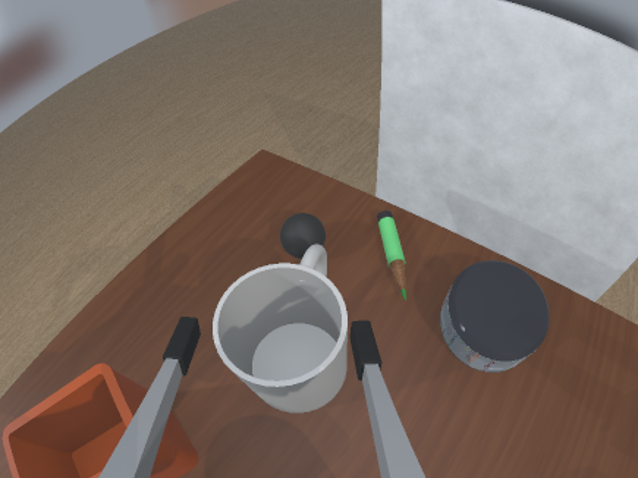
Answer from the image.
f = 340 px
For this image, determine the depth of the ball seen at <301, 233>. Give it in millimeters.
The camera is 276 mm from the ball seen at <301, 233>.
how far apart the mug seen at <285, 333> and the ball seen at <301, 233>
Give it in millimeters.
81 mm or so.
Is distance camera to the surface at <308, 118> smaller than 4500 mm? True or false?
True.
